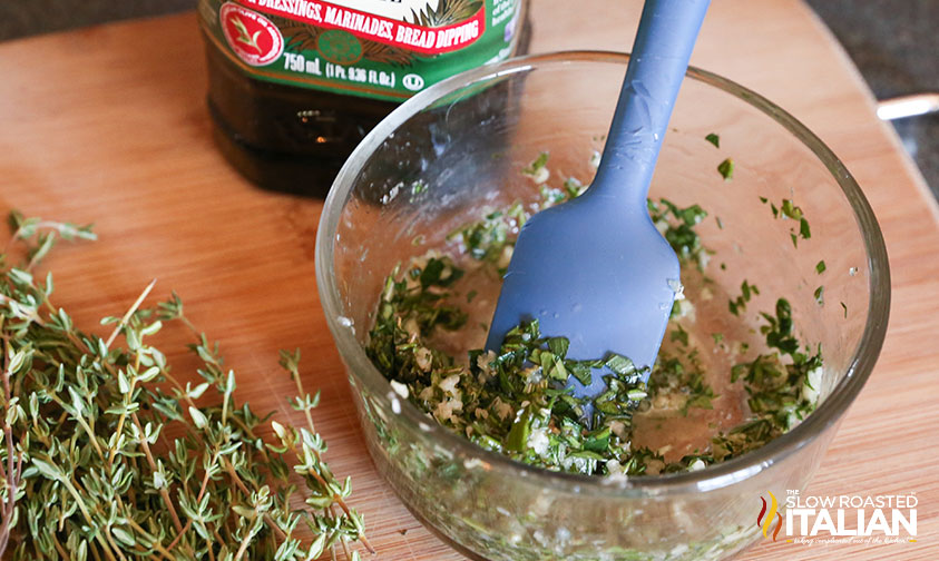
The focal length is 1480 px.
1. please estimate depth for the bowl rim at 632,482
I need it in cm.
About 30.1 centimeters.
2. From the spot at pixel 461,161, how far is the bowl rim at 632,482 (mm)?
About 128 millimeters.
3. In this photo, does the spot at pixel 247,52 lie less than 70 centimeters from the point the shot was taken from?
Yes.
